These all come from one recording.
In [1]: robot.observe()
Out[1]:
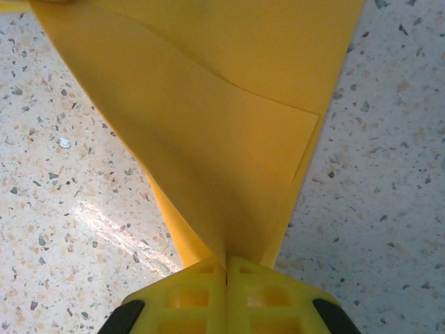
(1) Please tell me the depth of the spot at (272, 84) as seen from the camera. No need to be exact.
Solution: 94 millimetres.
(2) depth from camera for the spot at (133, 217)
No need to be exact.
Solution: 101 millimetres.
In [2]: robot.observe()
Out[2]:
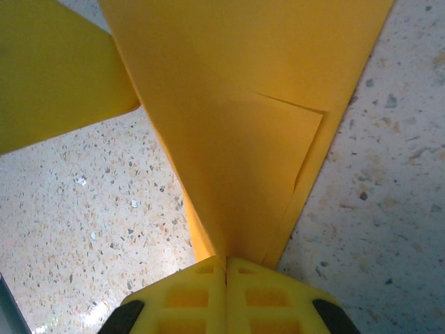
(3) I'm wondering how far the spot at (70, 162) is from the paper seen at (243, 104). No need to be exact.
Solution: 134 millimetres.
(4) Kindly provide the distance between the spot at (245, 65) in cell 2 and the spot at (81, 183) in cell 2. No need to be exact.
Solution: 125 millimetres.
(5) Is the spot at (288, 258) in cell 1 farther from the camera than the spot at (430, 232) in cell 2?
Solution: Yes.
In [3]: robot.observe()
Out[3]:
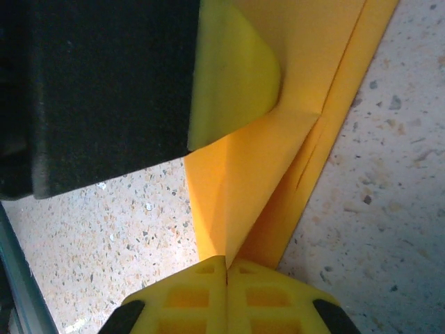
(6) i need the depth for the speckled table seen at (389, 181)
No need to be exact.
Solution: 69 millimetres.
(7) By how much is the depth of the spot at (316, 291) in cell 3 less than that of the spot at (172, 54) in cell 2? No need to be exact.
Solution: 34 millimetres.
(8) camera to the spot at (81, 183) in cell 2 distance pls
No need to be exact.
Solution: 164 millimetres.
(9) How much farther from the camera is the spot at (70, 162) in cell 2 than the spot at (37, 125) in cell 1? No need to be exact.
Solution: 67 millimetres.
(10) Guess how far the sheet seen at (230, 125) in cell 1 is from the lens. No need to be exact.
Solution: 95 millimetres.
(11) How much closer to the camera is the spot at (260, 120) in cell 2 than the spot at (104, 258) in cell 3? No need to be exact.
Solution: 73 millimetres.
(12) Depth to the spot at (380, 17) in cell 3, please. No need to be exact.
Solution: 72 millimetres.
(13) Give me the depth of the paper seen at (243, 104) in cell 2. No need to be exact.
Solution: 94 millimetres.
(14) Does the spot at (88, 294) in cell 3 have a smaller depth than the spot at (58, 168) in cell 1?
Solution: No.
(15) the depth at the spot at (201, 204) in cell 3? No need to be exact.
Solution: 111 millimetres.
